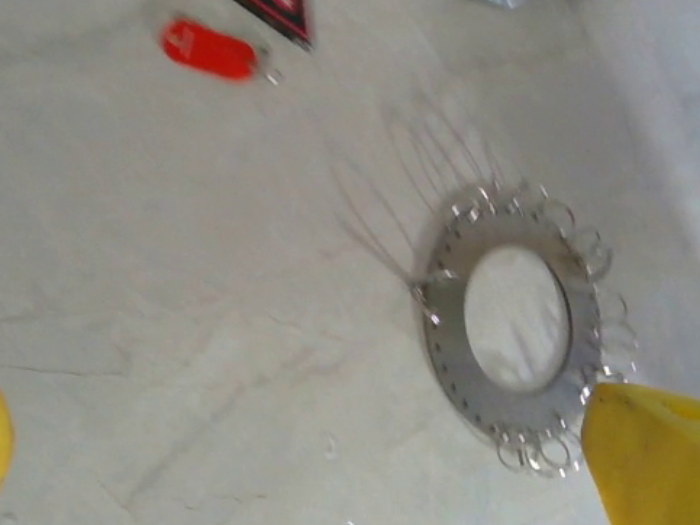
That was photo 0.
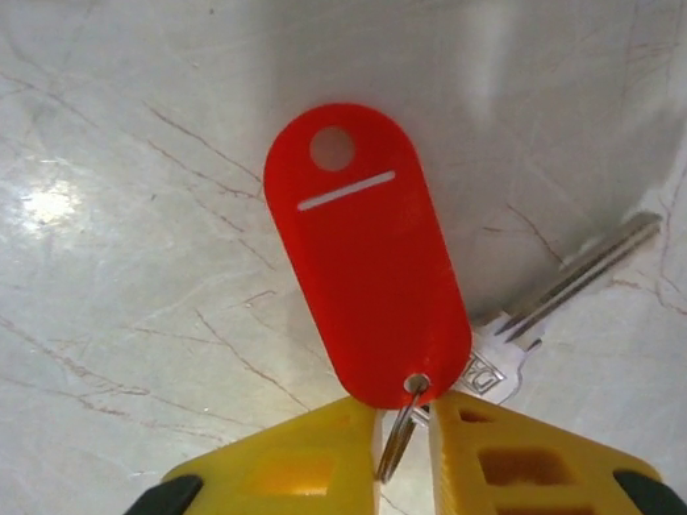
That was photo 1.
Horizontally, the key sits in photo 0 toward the left.
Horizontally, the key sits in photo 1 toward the right.
